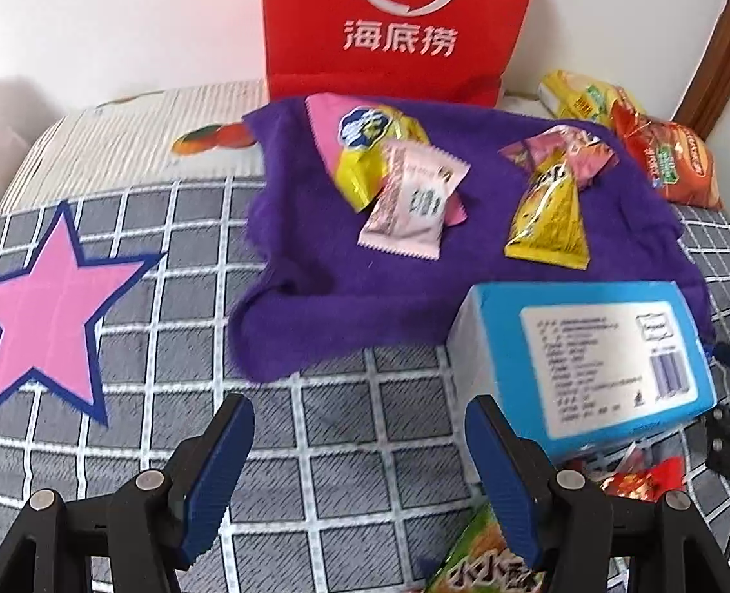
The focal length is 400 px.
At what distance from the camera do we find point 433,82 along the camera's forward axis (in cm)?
32.1

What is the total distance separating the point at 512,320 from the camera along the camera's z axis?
17.4cm

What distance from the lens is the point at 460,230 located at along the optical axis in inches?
10.85

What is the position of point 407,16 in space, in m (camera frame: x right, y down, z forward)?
(0.035, -0.227, 0.263)

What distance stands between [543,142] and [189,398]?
316mm

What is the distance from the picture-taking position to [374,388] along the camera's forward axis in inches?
8.26

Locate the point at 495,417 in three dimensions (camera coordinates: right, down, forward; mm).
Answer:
(35, 32, 98)

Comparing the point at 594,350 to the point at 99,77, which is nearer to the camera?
the point at 594,350

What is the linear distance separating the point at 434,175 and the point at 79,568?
0.24m

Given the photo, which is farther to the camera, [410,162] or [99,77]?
[99,77]

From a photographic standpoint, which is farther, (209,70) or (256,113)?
(209,70)

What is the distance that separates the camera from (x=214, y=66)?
0.37 meters

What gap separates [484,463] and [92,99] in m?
0.52

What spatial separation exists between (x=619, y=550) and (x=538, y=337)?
11.9 cm

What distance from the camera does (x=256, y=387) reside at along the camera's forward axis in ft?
0.67

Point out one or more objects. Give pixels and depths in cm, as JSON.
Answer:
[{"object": "green packet", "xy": [485, 581], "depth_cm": 12.5}, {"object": "pink star", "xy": [51, 309], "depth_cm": 21.0}]

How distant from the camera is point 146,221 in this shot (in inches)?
10.04

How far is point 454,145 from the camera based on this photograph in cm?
32.5
